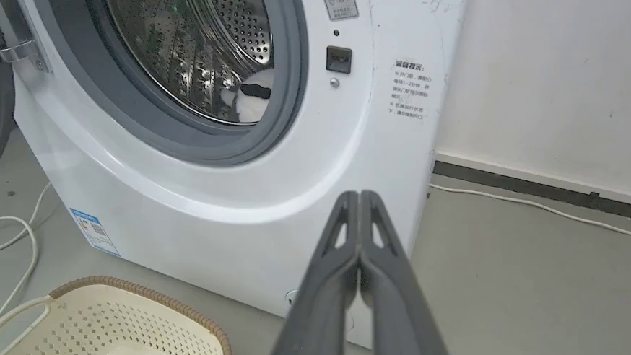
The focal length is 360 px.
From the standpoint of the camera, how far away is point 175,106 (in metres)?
0.538

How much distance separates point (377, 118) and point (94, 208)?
1.793ft

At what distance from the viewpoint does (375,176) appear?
342 millimetres

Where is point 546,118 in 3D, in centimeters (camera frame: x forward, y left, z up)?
(72.7, -50.3, 13.0)

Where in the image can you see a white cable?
[36, 253]

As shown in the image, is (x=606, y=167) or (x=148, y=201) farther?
(x=606, y=167)

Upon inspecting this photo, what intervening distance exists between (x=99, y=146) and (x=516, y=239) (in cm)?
80.6

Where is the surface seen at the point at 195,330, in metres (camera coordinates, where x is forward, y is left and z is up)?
(0.492, 0.163, -0.207)

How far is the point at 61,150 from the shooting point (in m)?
0.554

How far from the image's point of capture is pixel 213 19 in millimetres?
456

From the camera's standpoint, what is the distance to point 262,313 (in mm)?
635

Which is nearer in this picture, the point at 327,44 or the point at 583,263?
the point at 327,44

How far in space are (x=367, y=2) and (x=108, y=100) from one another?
0.369m

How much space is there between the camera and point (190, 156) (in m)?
0.475

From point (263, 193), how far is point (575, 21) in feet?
2.129

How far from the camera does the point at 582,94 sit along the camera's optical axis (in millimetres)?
668

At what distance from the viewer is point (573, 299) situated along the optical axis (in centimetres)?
62.6

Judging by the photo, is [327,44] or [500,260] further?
[500,260]
